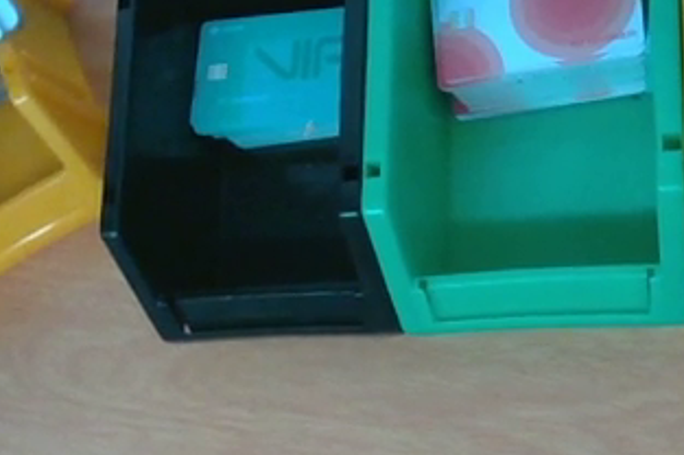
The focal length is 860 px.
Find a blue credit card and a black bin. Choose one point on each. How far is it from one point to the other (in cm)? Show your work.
Blue credit card: pixel (265, 71), depth ≈ 40.6 cm
Black bin: pixel (232, 241), depth ≈ 43.2 cm
Difference across the image ≈ 8.1 cm
Depth difference = 43.2 - 40.6 = 2.6 cm
Total distance = √(difference across the image² + depth difference²) = √(8.1² + 2.6²) = 8.5 cm
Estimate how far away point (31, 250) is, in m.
0.443
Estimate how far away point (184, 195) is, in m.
0.406
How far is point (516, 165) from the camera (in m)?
0.396
